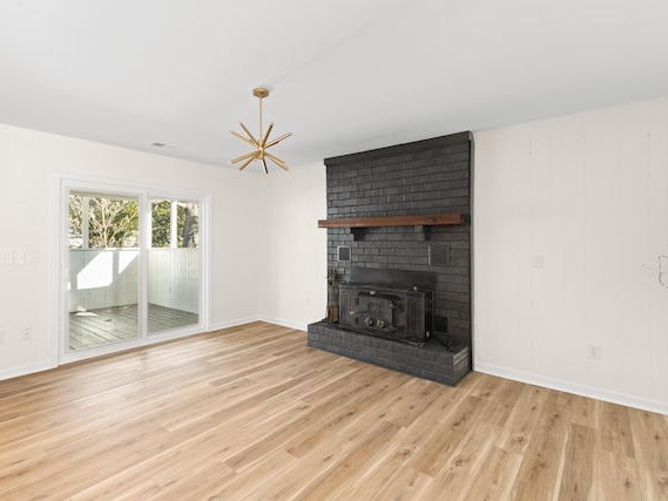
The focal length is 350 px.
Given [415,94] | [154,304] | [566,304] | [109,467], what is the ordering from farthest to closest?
[154,304] → [566,304] → [415,94] → [109,467]

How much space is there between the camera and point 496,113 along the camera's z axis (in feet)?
10.3

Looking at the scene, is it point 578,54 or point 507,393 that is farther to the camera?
point 507,393

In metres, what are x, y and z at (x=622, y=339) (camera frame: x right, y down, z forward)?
(2.37, 0.74, 3.00)

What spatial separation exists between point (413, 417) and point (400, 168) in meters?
2.64

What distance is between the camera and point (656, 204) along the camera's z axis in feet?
9.39

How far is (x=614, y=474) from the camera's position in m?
2.08

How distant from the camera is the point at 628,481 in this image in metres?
2.02

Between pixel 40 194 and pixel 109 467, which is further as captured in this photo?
pixel 40 194

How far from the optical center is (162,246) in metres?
4.73

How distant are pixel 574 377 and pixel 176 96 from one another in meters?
4.09

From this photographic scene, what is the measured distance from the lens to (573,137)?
3187 millimetres

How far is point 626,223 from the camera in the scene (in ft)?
9.77

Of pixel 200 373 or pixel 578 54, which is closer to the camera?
pixel 578 54

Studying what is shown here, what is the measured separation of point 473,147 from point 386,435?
288cm

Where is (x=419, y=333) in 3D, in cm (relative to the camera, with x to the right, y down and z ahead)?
(87, 85, 364)

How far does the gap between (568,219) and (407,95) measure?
72.1 inches

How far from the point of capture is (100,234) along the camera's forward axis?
4.15 m

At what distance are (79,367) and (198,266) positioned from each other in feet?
6.30

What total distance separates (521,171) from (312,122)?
2051 millimetres

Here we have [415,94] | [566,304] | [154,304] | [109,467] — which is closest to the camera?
[109,467]

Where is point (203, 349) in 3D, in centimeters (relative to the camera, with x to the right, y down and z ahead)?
(-159, 120, 427)

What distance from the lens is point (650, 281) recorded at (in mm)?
2886
